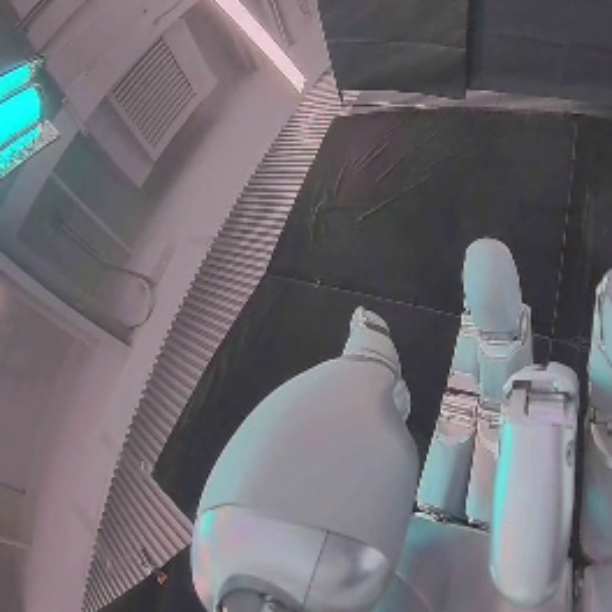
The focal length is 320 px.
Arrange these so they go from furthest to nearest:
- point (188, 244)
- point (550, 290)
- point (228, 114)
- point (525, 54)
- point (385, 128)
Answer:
point (228, 114), point (188, 244), point (385, 128), point (525, 54), point (550, 290)

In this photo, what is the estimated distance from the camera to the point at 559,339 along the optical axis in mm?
568

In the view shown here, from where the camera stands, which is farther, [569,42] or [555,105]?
[555,105]

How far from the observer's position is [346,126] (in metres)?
1.38

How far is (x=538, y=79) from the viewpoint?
0.85m

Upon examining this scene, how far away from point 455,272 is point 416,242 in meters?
0.17

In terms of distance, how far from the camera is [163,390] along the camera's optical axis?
1344mm

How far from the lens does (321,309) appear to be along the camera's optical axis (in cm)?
101.5

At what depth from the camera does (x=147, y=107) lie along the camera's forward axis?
1794 millimetres

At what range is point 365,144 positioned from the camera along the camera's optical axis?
1.25 metres

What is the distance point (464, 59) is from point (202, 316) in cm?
132.9

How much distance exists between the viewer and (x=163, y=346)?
1.47 meters

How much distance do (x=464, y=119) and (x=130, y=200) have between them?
6.258 ft

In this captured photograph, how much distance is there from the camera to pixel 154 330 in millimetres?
1582

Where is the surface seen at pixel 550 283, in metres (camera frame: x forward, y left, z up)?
(0.634, -0.615, 0.058)

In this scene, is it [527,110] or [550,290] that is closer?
[550,290]

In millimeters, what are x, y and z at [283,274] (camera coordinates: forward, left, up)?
(1179, 82, 92)

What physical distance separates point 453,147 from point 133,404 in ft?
5.43

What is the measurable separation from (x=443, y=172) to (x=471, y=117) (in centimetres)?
27.1

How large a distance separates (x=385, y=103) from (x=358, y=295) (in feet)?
2.71

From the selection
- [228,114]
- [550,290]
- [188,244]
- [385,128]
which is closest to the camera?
[550,290]

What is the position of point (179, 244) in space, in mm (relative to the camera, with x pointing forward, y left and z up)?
(1775, 724, 278)
